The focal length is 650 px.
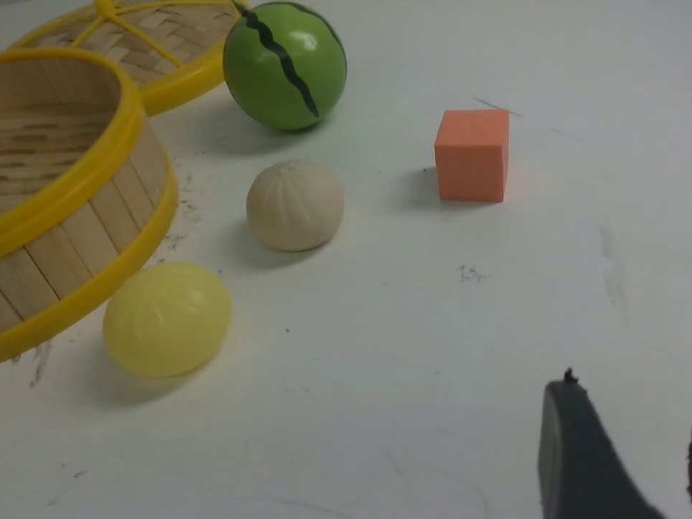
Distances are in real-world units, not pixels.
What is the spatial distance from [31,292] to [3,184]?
0.371ft

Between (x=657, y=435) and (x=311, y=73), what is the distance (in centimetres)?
27.2

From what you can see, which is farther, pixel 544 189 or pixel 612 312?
pixel 544 189

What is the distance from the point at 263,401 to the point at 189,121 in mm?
259

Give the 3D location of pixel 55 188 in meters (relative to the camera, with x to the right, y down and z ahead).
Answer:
(-0.134, -0.033, 0.312)

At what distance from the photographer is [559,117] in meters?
0.391

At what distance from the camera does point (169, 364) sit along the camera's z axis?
0.286m

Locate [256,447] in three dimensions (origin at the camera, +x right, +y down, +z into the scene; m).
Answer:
(-0.036, 0.076, 0.266)

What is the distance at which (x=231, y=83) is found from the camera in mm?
406

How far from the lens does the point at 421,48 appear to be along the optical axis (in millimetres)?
490

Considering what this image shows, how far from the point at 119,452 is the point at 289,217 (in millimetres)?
132

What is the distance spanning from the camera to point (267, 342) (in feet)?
1.002

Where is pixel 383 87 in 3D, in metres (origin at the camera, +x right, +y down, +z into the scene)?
(0.027, -0.120, 0.458)

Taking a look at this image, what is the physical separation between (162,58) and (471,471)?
1.280 ft

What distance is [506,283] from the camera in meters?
0.303

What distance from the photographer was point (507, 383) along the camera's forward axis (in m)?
0.263

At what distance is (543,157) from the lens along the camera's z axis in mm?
367

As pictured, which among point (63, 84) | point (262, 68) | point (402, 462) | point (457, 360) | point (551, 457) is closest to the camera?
point (551, 457)

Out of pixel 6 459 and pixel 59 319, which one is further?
pixel 59 319

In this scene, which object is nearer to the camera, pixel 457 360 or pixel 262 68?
pixel 457 360

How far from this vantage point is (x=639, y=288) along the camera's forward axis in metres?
0.285

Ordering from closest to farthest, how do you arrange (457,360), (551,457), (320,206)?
1. (551,457)
2. (457,360)
3. (320,206)

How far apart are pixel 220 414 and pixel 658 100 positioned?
12.09 inches
